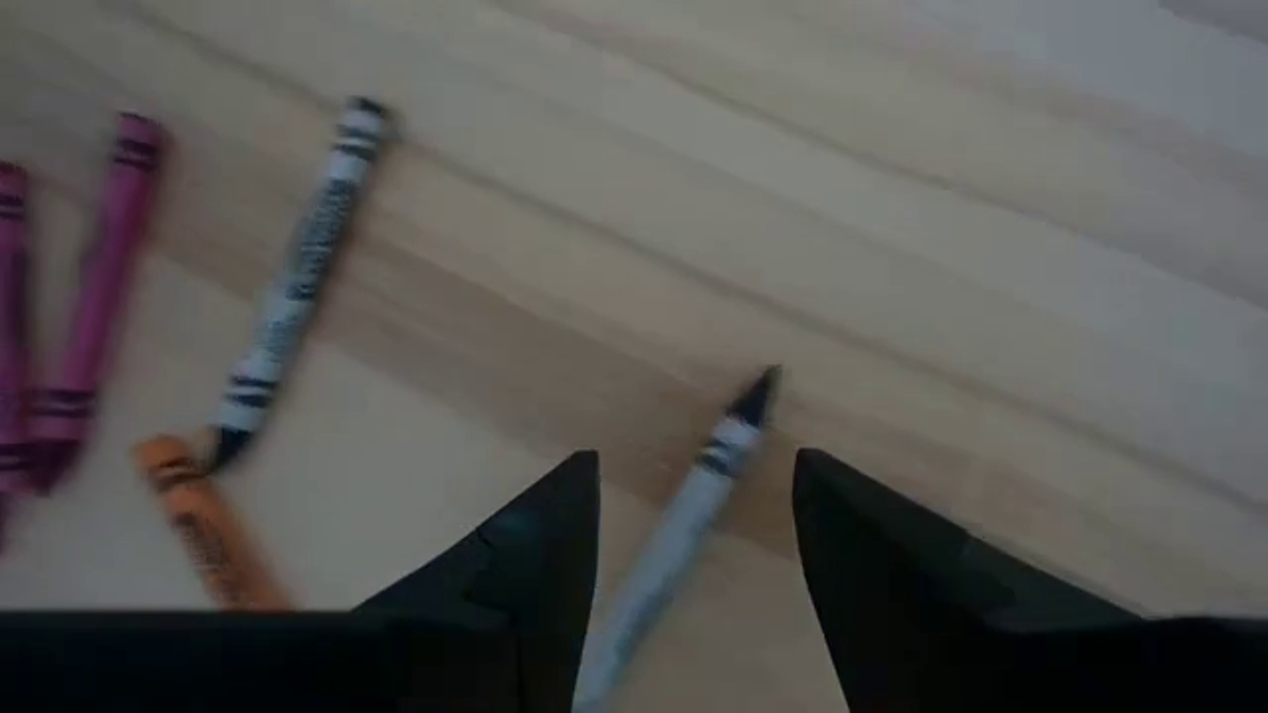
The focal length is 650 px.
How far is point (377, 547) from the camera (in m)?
0.146
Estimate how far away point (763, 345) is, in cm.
14.1
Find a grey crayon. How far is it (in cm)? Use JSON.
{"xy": [288, 305], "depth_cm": 14.9}
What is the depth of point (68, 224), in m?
0.164
